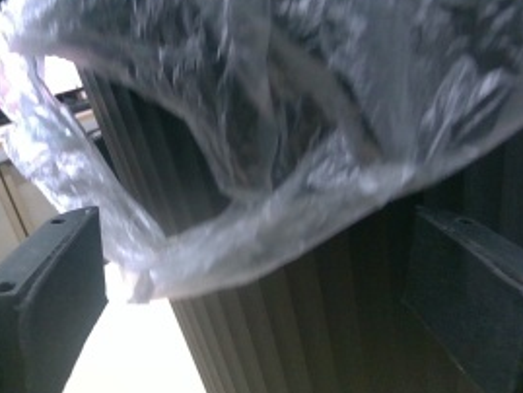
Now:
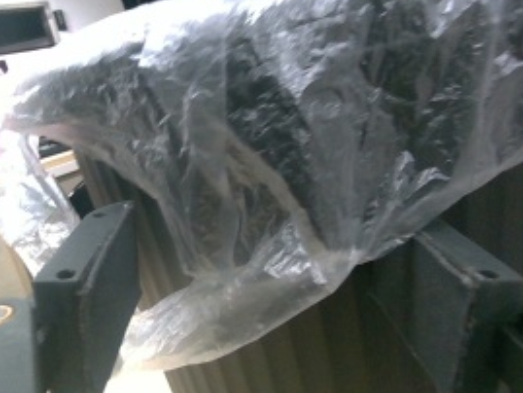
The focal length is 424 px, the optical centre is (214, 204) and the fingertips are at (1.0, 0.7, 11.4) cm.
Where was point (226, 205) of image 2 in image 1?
[265, 119]
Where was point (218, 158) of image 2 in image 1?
[260, 61]
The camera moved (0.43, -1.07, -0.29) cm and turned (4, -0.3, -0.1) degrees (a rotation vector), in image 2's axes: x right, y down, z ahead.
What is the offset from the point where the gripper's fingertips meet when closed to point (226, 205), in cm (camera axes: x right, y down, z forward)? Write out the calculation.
Same point in image 1: (265, 119)
Lens distortion: small
With the camera's turn undone = (265, 119) rotated by (-4, 0.3, 0.1) degrees = (267, 149)
Disparity in y = 149 - 205 = -56 px
Pixels from centre = 149 - 204 = -55 px
Depth = (focal length * move down - pixels from centre * move ahead) / disparity = (424 * (-1.07) - (-55) * (-0.29)) / (-56) = (-453.68 - 15.95) / (-56) = -469.63 / (-56) = 8.4 cm
Right of the camera = (x - centre x) * depth / focal length = (226 - 214) * 8.4 / 424 = 0.2 cm
Down from the camera = (y - centre y) * depth / focal length = (205 - 204) * 8.4 / 424 = 0.0 cm
Offset = (right, down, depth) - fingertips = (0.2, 0.0, 8.4) - (1.0, 0.7, 11.4) = (-0.8, -0.7, -3.0) cm
Between the fingers? maybe
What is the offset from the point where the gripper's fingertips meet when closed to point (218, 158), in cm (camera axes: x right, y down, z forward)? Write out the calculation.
Same point in image 1: (260, 61)
Lens distortion: small
With the camera's turn undone = (260, 61) rotated by (-4, 0.3, 0.1) degrees = (261, 93)
Disparity in y = 93 - 158 = -65 px
Pixels from centre = 93 - 204 = -111 px
Depth = (focal length * move down - pixels from centre * move ahead) / disparity = (424 * (-1.07) - (-111) * (-0.29)) / (-65) = (-453.68 - 32.19) / (-65) = -485.87 / (-65) = 7.5 cm
Right of the camera = (x - centre x) * depth / focal length = (218 - 214) * 7.5 / 424 = 0.1 cm
Down from the camera = (y - centre y) * depth / focal length = (158 - 204) * 7.5 / 424 = -0.8 cm
Offset = (right, down, depth) - fingertips = (0.1, -0.8, 7.5) - (1.0, 0.7, 11.4) = (-0.9, -1.5, -3.9) cm
Between the fingers? no
